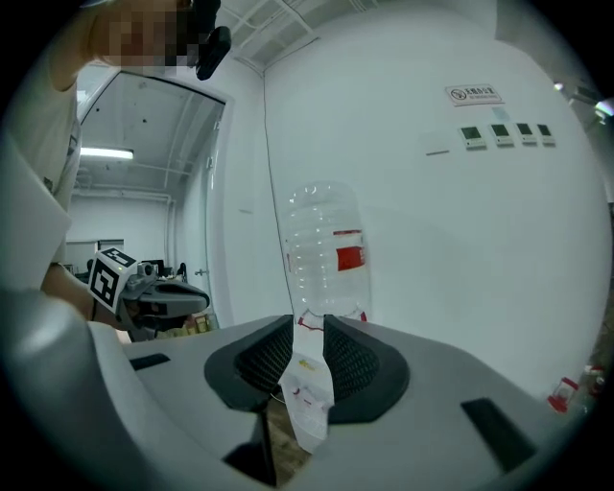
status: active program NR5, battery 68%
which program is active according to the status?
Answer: NR5
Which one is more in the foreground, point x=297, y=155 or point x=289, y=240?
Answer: Point x=289, y=240
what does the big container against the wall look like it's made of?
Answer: it looks like it's made of clear plastic.
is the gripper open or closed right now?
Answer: mostly closed, pinching something
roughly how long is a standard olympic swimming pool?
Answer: 50 metres
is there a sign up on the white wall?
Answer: yes, there's a small sign high on the wall.
